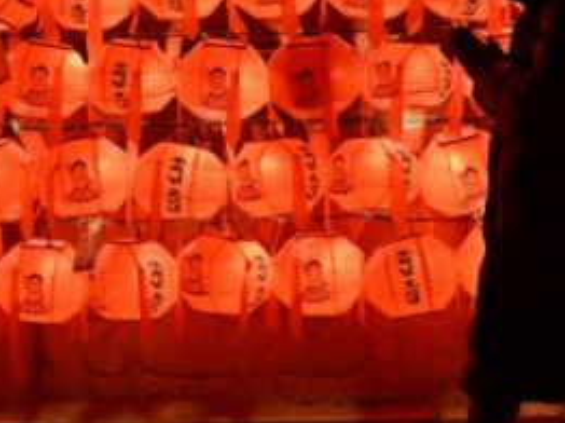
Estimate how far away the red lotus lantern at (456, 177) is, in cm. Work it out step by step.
Edge pixels: (465, 126), (465, 218)
Actual size ≈ 34.7 cm
Size in pixels = 218 − 126 = 92 px
Focal length ≈ 2310 px
Distance = focal length × actual size / size in pixels = 2310 × 34.7 / 92 = 871.3 cm
